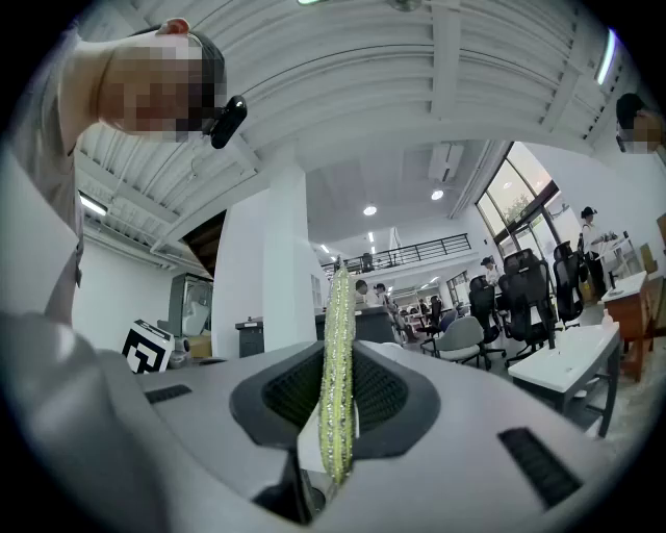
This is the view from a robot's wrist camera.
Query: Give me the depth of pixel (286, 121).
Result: 1.115 metres
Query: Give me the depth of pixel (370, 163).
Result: 4.659 metres
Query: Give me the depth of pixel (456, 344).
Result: 1.106 metres
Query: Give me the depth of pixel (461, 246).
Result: 5.594 metres
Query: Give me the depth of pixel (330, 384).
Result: 0.076 metres
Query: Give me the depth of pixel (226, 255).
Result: 1.412 metres
